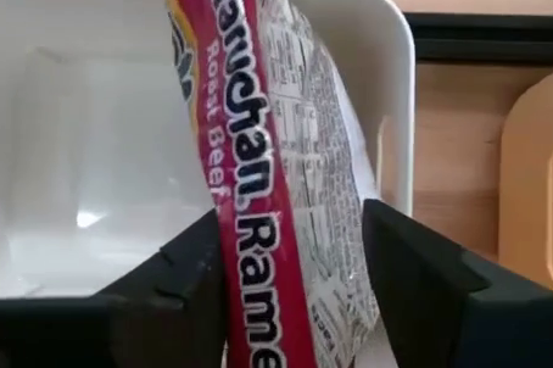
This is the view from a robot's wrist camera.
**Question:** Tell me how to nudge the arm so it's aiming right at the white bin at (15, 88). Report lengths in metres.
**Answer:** 0.140 metres left and 0.014 metres up.

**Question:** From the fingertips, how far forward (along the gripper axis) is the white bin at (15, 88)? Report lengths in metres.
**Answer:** 0.104 metres.

